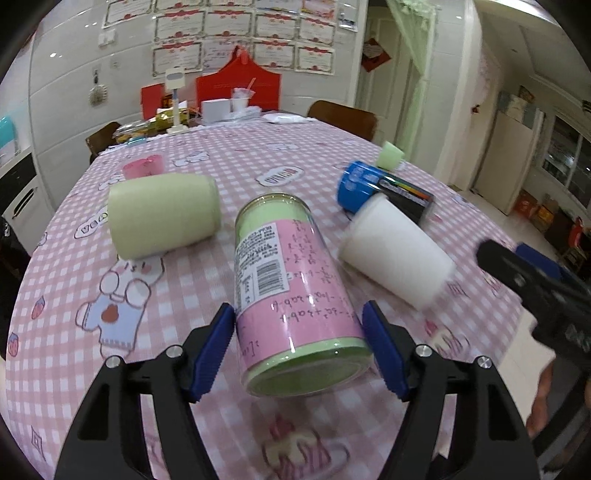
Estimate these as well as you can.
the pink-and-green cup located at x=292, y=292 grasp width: 57 millimeters
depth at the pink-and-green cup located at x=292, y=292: 101 millimeters
